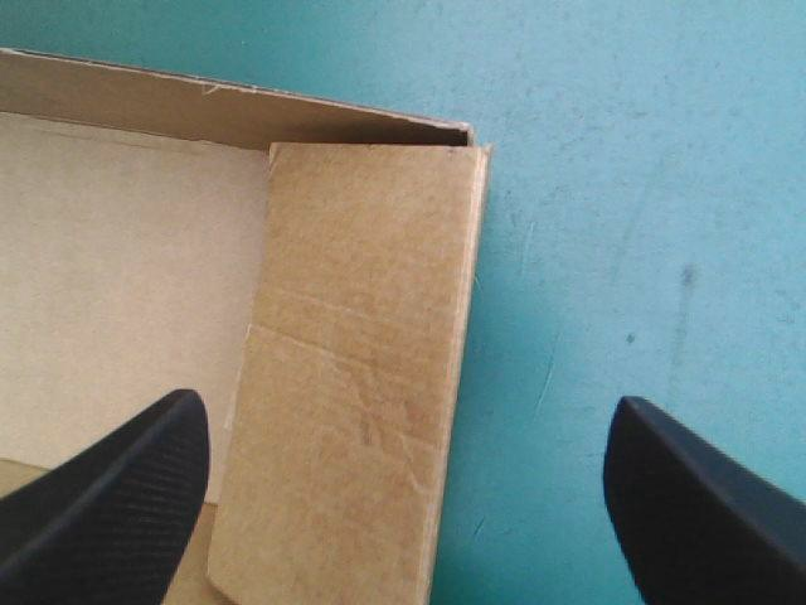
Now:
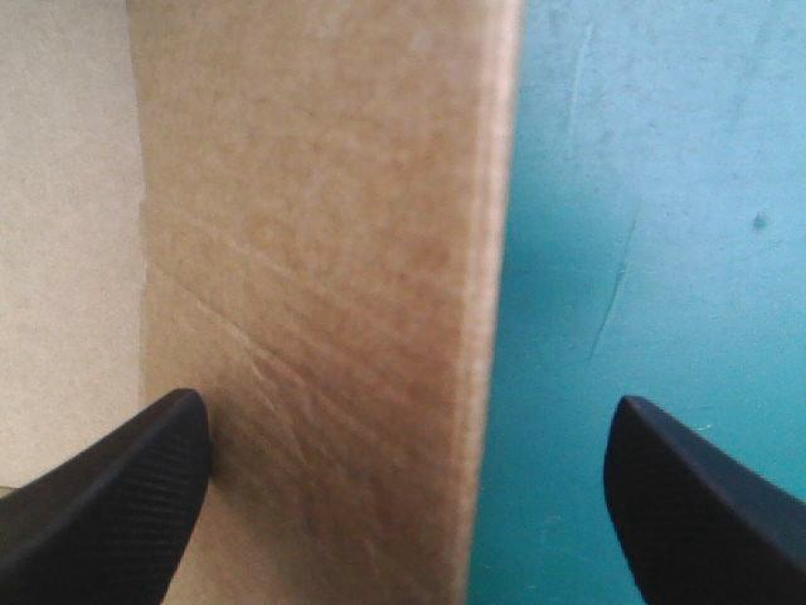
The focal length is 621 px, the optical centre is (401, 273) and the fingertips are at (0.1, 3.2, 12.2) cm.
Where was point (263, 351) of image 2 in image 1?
[343, 357]
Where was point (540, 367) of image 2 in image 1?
[501, 421]
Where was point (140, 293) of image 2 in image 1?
[245, 343]
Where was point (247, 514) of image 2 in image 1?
[320, 451]
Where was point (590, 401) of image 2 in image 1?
[532, 446]
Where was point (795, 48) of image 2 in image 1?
[645, 243]
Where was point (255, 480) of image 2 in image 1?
[328, 429]
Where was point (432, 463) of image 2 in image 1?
[438, 384]
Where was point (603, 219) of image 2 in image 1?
[540, 329]
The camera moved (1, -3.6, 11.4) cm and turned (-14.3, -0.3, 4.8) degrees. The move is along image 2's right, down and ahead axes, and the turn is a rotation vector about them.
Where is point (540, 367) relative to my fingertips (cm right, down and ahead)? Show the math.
In image 1: (501, 421)
Lens distortion: small
Corrected for the turn = (501, 421) rotated by (14.3, 0.3, -4.8) degrees = (507, 255)
Parallax in y = 255 - 367 = -112 px
Pixels from centre = 255 - 273 = -18 px
Depth = (focal length * move down - pixels from centre * move ahead) / parallax = (621 * (-3.6) - (-18) * 11.4) / (-112) = (-2235.6 - (-205.2)) / (-112) = -2030.4 / (-112) = 18.1 cm
Right of the camera = (x - centre x) * depth / focal length = (540 - 401) * 18.1 / 621 = 4.1 cm
Down from the camera = (y - centre y) * depth / focal length = (367 - 273) * 18.1 / 621 = 2.7 cm
From the fingertips = (right, down, depth) - fingertips = (4.1, 2.7, 18.1) - (0.1, 3.2, 12.2) = (4.0, -0.5, 5.9) cm
Between the fingers? no
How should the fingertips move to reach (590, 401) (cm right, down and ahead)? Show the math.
In image 1: (532, 446)
Lens distortion: small
Corrected for the turn = (532, 446) rotated by (14.3, 0.3, -4.8) degrees = (538, 276)
Parallax in y = 276 - 401 = -125 px
Pixels from centre = 276 - 273 = 3 px
Depth = (focal length * move down - pixels from centre * move ahead) / parallax = (621 * (-3.6) - 3 * 11.4) / (-125) = (-2235.6 - 34.2) / (-125) = -2269.8 / (-125) = 18.2 cm
Right of the camera = (x - centre x) * depth / focal length = (590 - 401) * 18.2 / 621 = 5.5 cm
Down from the camera = (y - centre y) * depth / focal length = (401 - 273) * 18.2 / 621 = 3.8 cm
From the fingertips = (right, down, depth) - fingertips = (5.5, 3.8, 18.2) - (0.1, 3.2, 12.2) = (5.4, 0.6, 6.0) cm
Between the fingers? no
